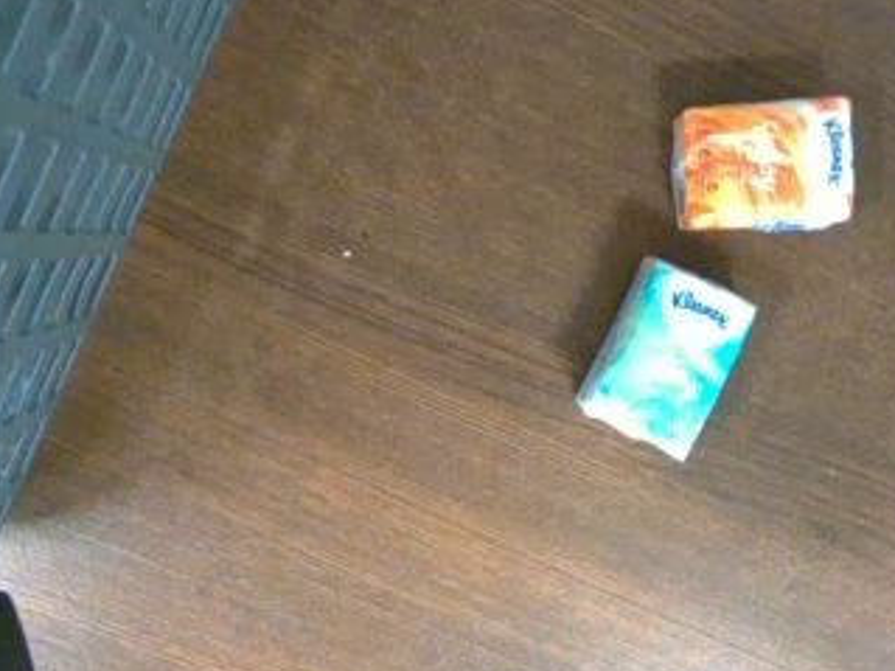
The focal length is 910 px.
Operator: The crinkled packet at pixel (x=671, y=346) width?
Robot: 5.3 cm
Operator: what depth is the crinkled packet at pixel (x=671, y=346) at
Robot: 39.0 cm
